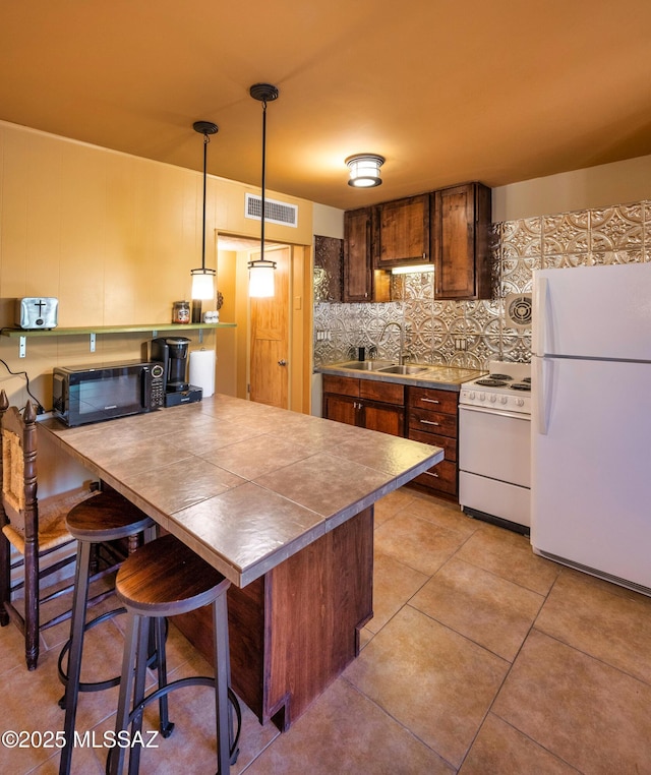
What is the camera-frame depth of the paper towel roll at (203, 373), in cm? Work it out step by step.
Edge pixels: (202, 349), (202, 397)
Real span parallel to the image plane ~ 32.3 cm
Span in pixels = 397 - 349 = 48 px
Focal length ~ 430 px
Distance from the camera = focal length * real span / span in pixels = 430 * 32.3 / 48 = 289.4 cm
